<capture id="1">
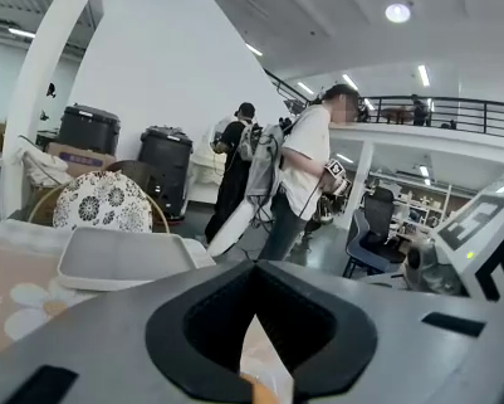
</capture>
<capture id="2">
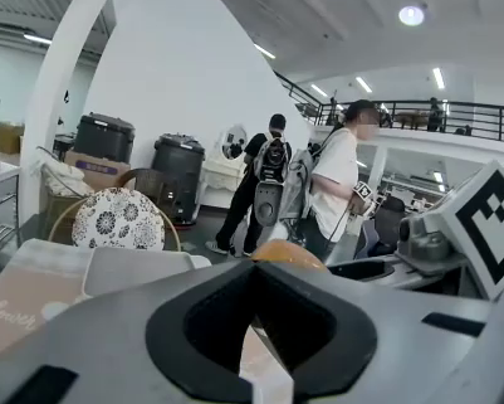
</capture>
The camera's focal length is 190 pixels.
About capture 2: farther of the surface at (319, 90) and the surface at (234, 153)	The surface at (319, 90).
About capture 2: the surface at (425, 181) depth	6.10 m.
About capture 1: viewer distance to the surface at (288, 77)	6.62 m.
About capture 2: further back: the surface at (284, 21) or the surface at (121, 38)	The surface at (284, 21).
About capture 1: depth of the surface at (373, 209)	2.08 m.
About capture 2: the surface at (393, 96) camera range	5.63 m.
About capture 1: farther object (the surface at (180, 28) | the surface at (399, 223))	The surface at (399, 223).
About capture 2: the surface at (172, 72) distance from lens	2.04 m.
